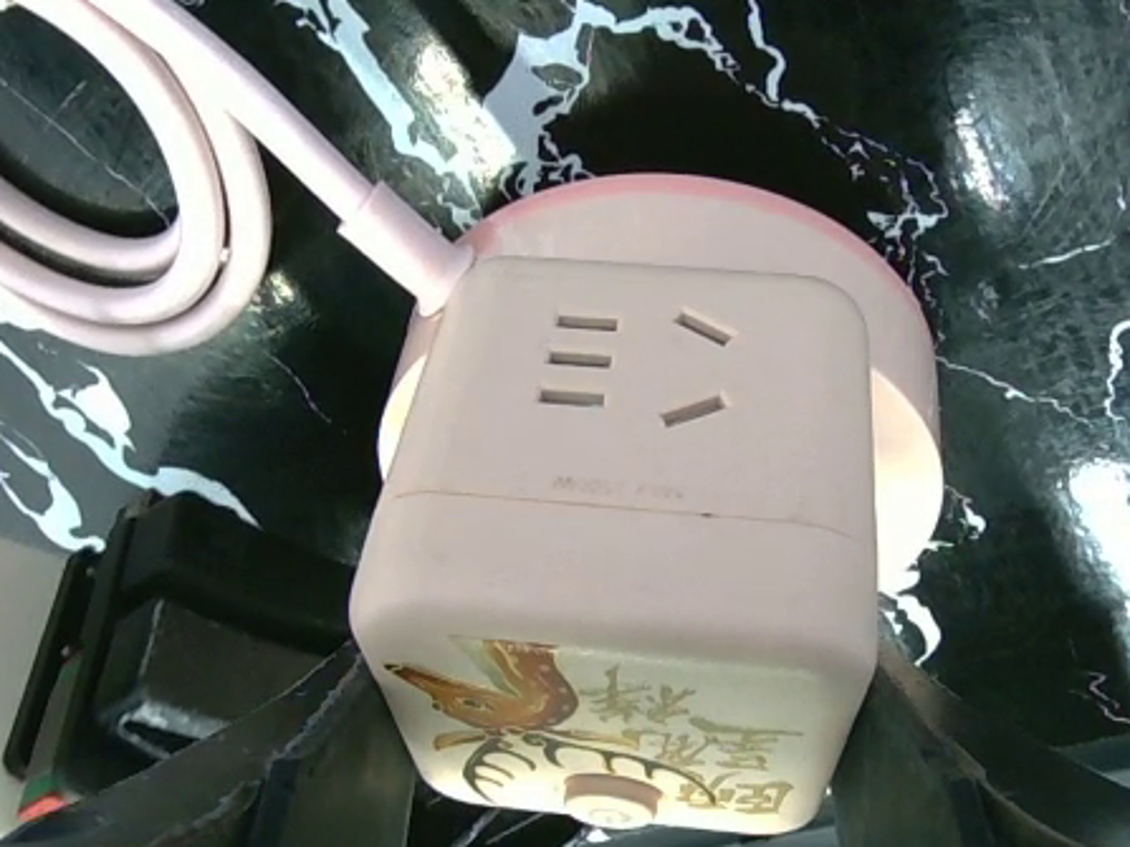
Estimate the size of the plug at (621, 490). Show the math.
Actual size ≈ 7.7 cm
Edges: (601, 824), (636, 266)
Size in the image = sqrt((636 - 601)^2 + (824 - 266)^2) = 559 px
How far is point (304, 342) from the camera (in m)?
0.215
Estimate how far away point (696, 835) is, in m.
0.346
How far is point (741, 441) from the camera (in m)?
0.117
